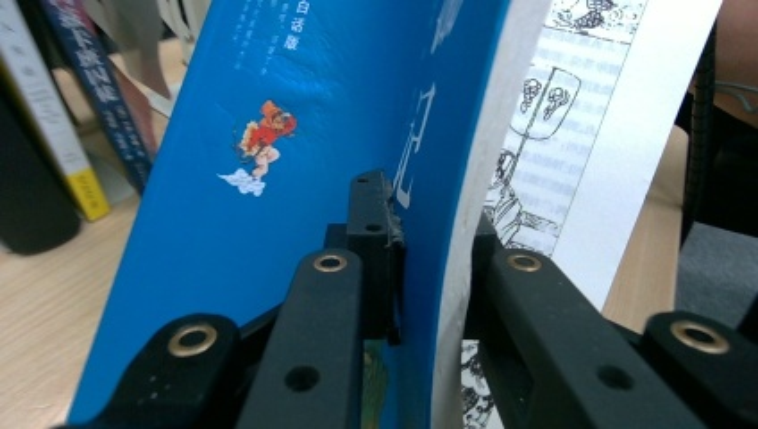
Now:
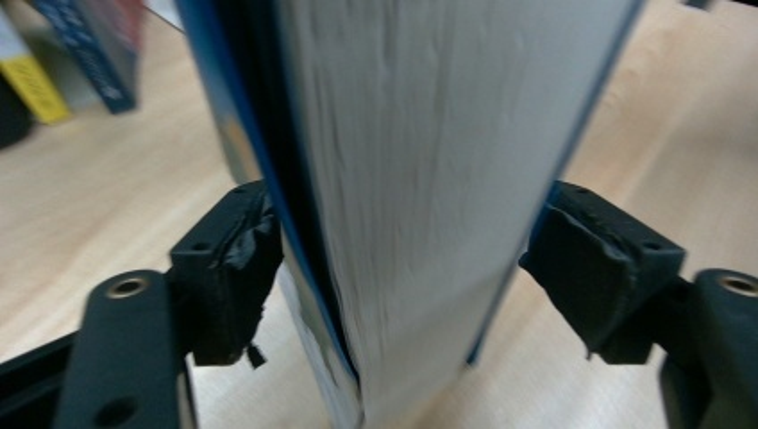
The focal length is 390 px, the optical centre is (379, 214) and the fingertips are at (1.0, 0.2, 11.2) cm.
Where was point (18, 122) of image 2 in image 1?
[73, 223]
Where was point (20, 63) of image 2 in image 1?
[82, 175]
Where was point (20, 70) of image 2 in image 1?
[81, 181]
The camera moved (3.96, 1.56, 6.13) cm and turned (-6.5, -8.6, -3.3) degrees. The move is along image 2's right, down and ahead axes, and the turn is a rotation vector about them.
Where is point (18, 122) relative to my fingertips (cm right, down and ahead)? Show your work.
Match in image 1: (73, 223)
Lens distortion: small
Without the rotation = (73, 223) rotated by (6.5, 8.6, 3.3) degrees = (158, 165)
Parallax in x = 158 − 18 = 140 px
Pixels from centre = 158 − 379 = -221 px
Depth = (focal length × move right − pixels from centre × move ahead) / parallax = (390 × 3.96 − (-221) × 6.13) / 140 = (1544.4 − (-1354.73)) / 140 = 2899.13 / 140 = 20.7 cm
Right of the camera ≈ -19.4 cm
Down from the camera ≈ -4.9 cm
From the fingertips = (right, down, depth) − fingertips = (-19.4, -4.9, 20.7) − (1.0, 0.2, 11.2) = (-20.4, -5.1, 9.5) cm
Would closing now pinch that exact spot? no
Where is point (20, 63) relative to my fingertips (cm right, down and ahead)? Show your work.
Match in image 1: (82, 175)
Lens distortion: small
Without the rotation = (82, 175) rotated by (6.5, 8.6, 3.3) degrees = (165, 121)
Parallax in x = 165 − 20 = 145 px
Pixels from centre = 165 − 379 = -214 px
Depth = (focal length × move right − pixels from centre × move ahead) / parallax = (390 × 3.96 − (-214) × 6.13) / 145 = (1544.4 − (-1311.82)) / 145 = 2856.22 / 145 = 19.7 cm
Right of the camera ≈ -18.3 cm
Down from the camera ≈ -7.7 cm
From the fingertips = (right, down, depth) − fingertips = (-18.3, -7.7, 19.7) − (1.0, 0.2, 11.2) = (-19.3, -7.9, 8.5) cm
Would closing now pinch that exact spot? no
